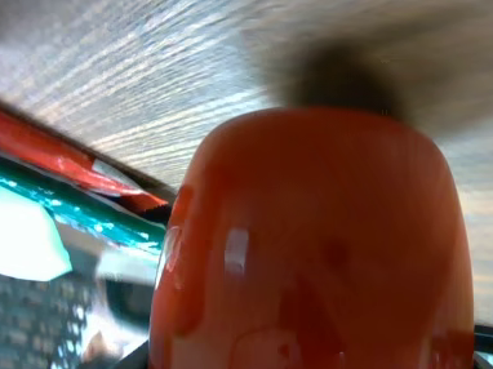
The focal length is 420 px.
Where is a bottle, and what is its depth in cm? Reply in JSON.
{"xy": [312, 312], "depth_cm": 6.2}
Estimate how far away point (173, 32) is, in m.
0.09
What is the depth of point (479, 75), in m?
0.07
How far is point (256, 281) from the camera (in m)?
0.07
